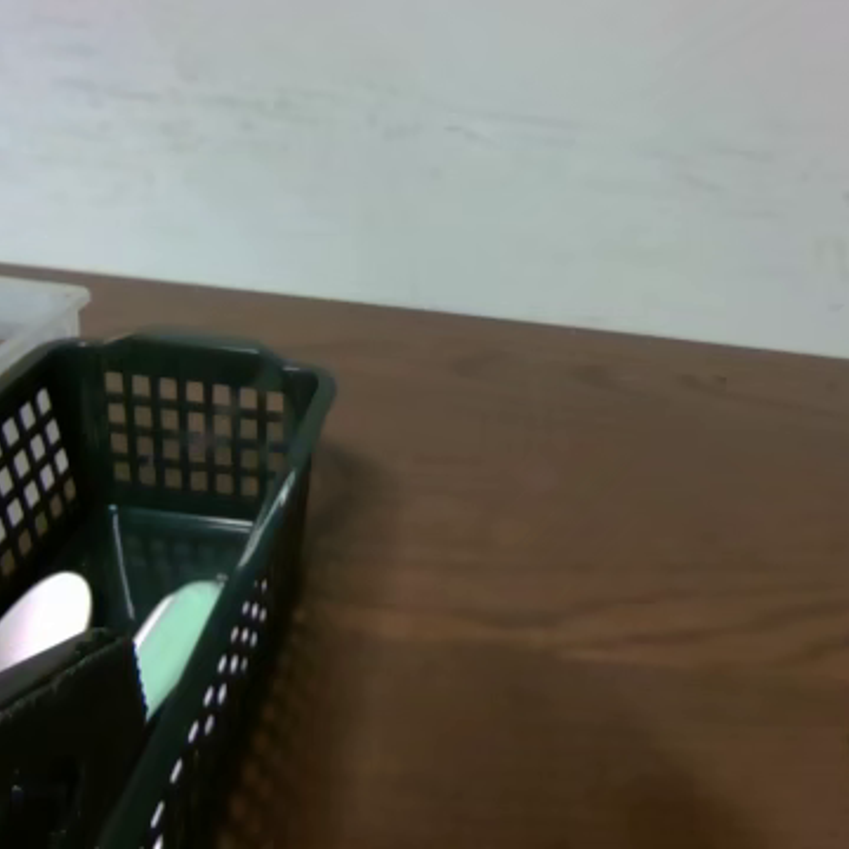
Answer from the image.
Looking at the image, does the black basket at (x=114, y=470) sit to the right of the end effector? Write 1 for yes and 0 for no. 0
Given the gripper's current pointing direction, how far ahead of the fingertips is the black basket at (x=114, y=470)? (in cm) 24 cm
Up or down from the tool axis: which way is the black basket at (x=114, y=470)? down
